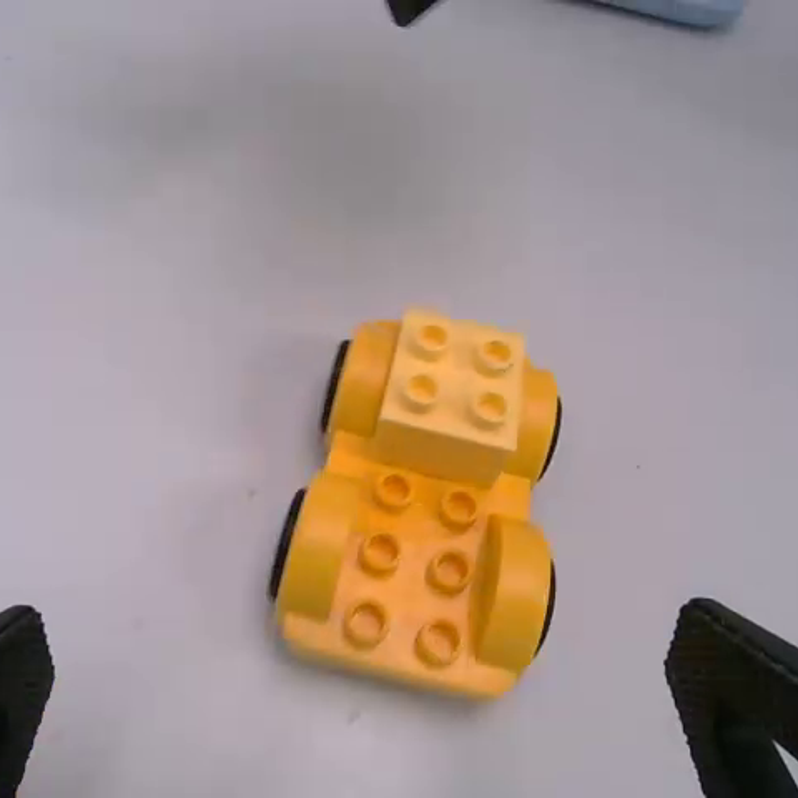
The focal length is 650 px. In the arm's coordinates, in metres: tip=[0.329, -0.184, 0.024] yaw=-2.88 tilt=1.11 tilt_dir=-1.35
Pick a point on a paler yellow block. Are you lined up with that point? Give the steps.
Paler yellow block: pixel (453, 394)
Spot straight below the gripper: (341, 727)
Offset right in the picture ~ 0.023 m
Offset up in the picture ~ 0.064 m
Picture right, in the arm's axes = (cos(yaw), sin(yaw)) = (cos(-2.88), sin(-2.88)) = (-0.966, -0.259)
Picture up, in the arm's axes = (-sin(yaw), cos(yaw)) = (0.259, -0.966)
Move = offset right * picture right + offset up * picture up = 0.023 * (-0.966, -0.259) + 0.064 * (0.259, -0.966) = (-0.006, -0.068) m
Goal = tip + move = (0.329, -0.184) + (-0.006, -0.068) = (0.323, -0.252) m
Length of the move = sqrt((-0.006)**2 + (-0.068)**2) = 0.068 m
Lined up (within 0.02 m)? 0.068 >= 0.02, so no
